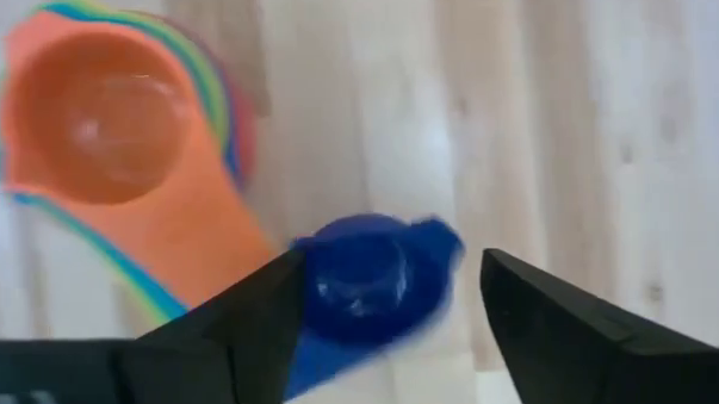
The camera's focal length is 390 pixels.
Which of the surface at (509, 217) or the surface at (192, 165) is the shorter distance from the camera?
=> surface at (192, 165)
distance from the surface at (353, 372) to the surface at (371, 333) (centimeters)? Round it. Leave out the unit.
=> 9
The surface at (335, 167) — depth (centimeters)? Round it. Leave out the unit.
=> 19
Which is the more faraway one, the surface at (371, 333) or the surface at (228, 10)?
=> surface at (228, 10)
What depth would a depth sensor at the camera report for the surface at (562, 294) (centimeters)? Round it. Leave out the unit.
=> 8
the depth at the surface at (353, 372) (centimeters)? Round it. Leave out the unit.
=> 20
